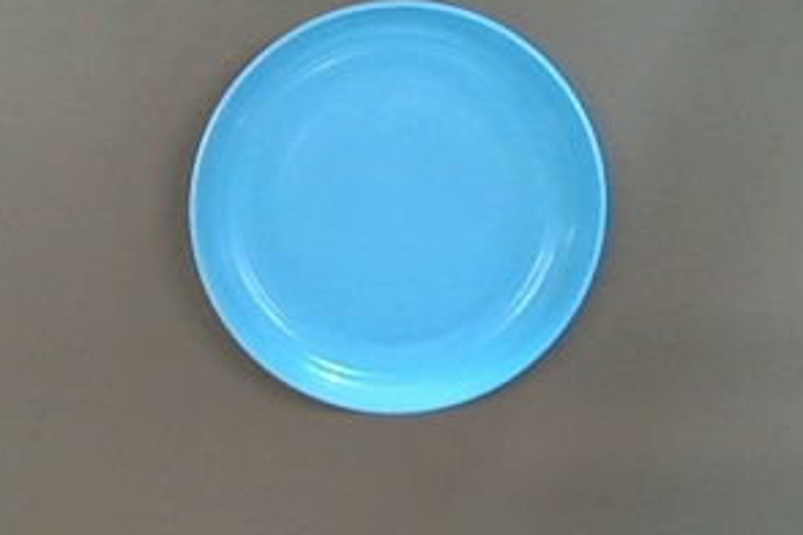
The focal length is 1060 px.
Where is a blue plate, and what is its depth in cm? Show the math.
Position in the image: (397, 200)
Opposite edges: (192, 207), (604, 207)
Size in pixels = 604 - 192 = 412 px
Real size ≈ 20.0 cm
Depth = focal length · real size / size in pixels = 1060 · 20.0 / 412 = 51.5 cm
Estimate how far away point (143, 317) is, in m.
0.55
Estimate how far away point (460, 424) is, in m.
0.55
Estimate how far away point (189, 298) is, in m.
0.54
